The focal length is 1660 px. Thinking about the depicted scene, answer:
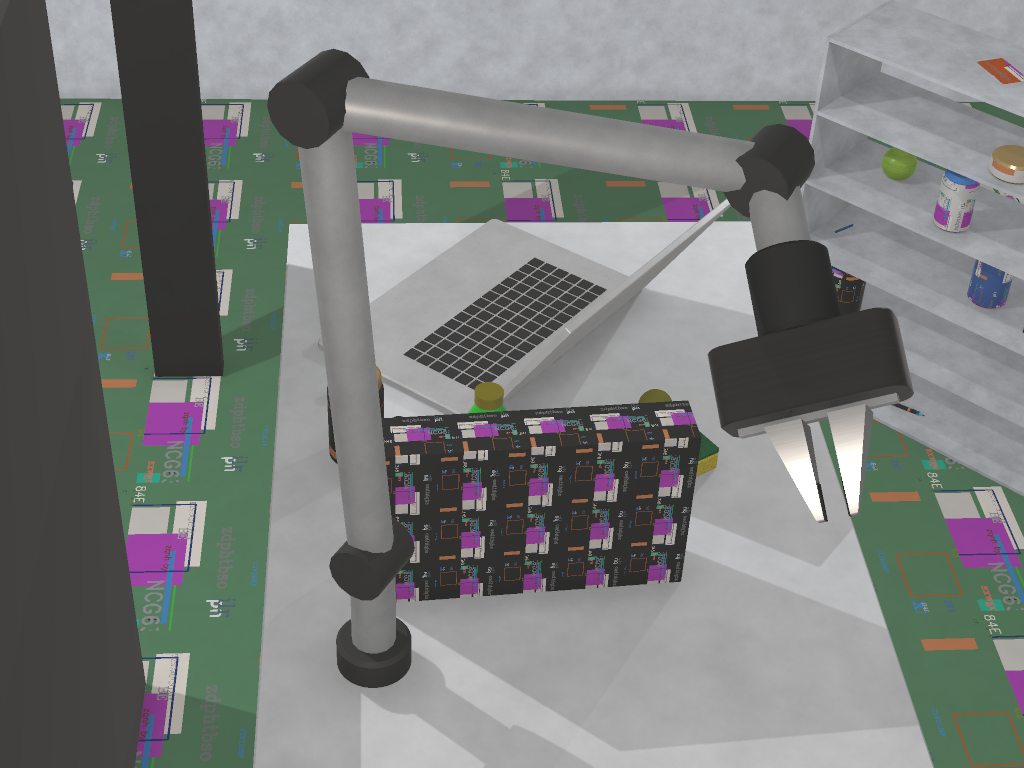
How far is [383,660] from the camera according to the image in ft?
5.058

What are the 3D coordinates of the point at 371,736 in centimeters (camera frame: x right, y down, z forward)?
(-12.8, 32.2, 151.5)

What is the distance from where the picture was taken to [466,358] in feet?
6.378

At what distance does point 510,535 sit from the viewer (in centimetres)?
161.2

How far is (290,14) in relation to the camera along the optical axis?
4.137 meters

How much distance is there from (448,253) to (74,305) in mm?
488

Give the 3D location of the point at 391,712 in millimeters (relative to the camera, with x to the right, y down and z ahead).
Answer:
(-112, 305, 1538)

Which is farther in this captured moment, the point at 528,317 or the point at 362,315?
the point at 528,317

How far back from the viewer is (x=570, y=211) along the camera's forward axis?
3.912 metres

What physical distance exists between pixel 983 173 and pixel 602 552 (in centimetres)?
158.7

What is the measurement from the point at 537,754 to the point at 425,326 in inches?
25.42

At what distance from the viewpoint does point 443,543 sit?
5.269 feet

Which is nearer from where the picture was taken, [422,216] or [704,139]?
[704,139]

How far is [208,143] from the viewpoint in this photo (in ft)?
13.431

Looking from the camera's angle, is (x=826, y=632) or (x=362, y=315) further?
(x=826, y=632)

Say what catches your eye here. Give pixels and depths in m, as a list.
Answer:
- box (542, 498): 1.587 m

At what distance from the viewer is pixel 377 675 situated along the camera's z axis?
1.545m

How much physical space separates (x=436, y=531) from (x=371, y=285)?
0.559 m
